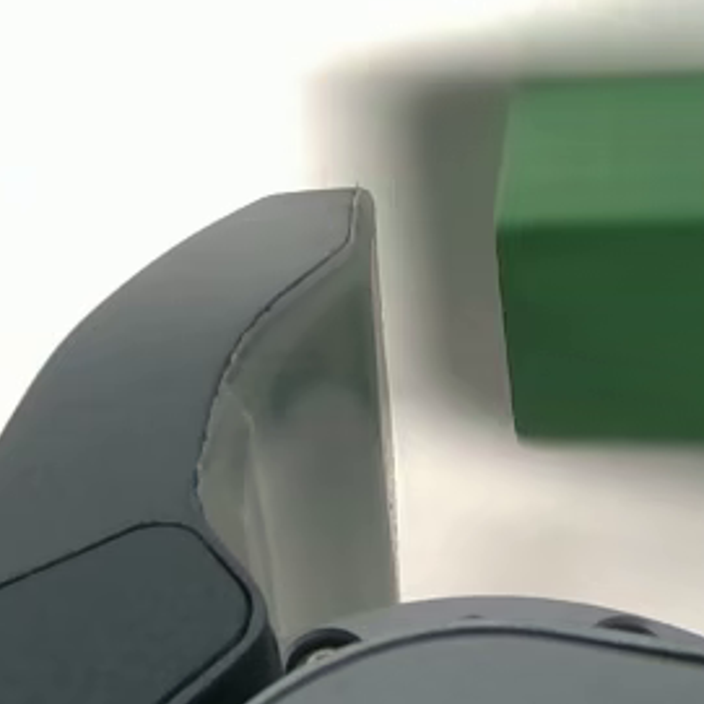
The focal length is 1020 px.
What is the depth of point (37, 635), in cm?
6.8
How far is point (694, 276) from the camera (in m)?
0.125
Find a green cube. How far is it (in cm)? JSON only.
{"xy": [661, 201], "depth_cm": 12.6}
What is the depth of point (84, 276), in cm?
20.0
